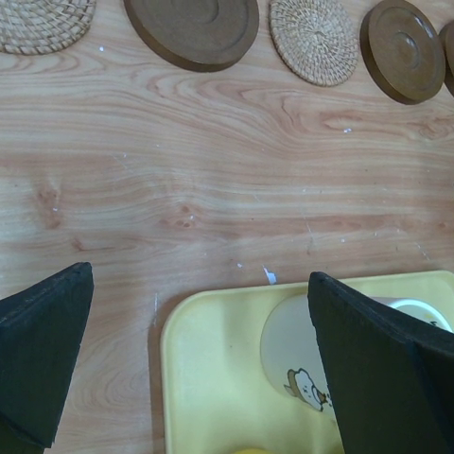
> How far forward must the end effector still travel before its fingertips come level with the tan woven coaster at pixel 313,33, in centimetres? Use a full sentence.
To be level with the tan woven coaster at pixel 313,33, the gripper must still advance 27.1 centimetres.
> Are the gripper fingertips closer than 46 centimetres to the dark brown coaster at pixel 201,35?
Yes
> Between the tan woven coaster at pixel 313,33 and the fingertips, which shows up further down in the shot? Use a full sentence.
In the shot, the fingertips appear further down.
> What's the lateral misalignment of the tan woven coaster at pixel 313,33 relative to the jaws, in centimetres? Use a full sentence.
Measured left/right from the fingertips, the tan woven coaster at pixel 313,33 sits 9.7 centimetres to the right.
